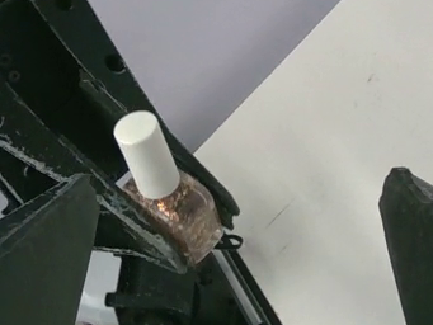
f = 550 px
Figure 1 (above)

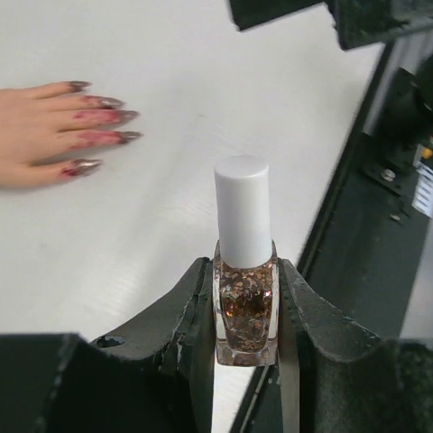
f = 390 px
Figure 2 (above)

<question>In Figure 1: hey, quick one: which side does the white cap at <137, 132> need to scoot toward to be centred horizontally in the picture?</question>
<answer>right</answer>
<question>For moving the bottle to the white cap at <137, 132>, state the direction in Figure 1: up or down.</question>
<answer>up</answer>
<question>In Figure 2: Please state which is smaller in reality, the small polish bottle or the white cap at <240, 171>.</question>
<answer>the white cap</answer>
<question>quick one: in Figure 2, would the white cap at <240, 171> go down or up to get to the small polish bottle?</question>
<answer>down</answer>
